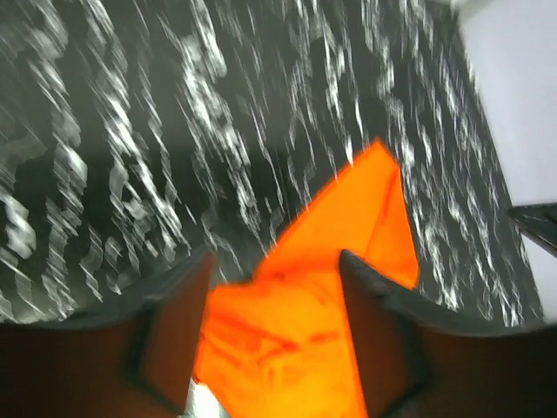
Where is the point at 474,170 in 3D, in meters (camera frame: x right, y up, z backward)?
(0.379, 0.082, -0.654)

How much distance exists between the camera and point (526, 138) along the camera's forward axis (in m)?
0.697

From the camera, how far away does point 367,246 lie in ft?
1.649

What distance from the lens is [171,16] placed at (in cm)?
44.3

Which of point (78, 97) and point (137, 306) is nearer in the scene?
point (137, 306)

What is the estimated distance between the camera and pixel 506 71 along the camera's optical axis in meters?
0.714

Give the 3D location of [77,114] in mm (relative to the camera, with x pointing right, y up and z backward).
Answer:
(-223, 108, -371)

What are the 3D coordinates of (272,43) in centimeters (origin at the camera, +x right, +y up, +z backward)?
(-1.1, 25.2, -50.6)

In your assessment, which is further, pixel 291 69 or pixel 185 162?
pixel 291 69

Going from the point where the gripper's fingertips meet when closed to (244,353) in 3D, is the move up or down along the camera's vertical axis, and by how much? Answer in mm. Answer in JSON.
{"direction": "down", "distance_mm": 135}

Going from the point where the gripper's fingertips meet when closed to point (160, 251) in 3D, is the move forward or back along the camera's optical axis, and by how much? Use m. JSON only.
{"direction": "forward", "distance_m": 0.232}

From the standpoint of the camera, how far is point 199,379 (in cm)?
35.9

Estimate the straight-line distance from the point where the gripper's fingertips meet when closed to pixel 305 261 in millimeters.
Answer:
308

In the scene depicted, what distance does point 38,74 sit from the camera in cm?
36.3

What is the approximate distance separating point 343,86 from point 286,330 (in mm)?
388

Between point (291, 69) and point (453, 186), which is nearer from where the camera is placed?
point (291, 69)

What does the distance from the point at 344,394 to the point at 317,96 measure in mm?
420

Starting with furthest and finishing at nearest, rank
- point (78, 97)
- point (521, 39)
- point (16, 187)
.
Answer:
point (521, 39) > point (78, 97) > point (16, 187)

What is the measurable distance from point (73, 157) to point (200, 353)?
0.251m

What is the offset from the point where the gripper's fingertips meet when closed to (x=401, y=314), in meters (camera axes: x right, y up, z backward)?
(0.030, -0.004, 0.071)

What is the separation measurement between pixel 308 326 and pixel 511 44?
2.381 ft

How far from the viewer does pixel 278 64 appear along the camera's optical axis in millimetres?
503

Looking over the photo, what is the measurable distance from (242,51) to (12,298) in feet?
1.318

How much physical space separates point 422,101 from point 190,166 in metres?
0.458

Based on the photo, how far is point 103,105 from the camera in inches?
15.15

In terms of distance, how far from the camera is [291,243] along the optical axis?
45.0 centimetres

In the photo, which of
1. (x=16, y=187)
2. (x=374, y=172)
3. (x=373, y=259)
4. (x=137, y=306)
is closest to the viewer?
(x=137, y=306)
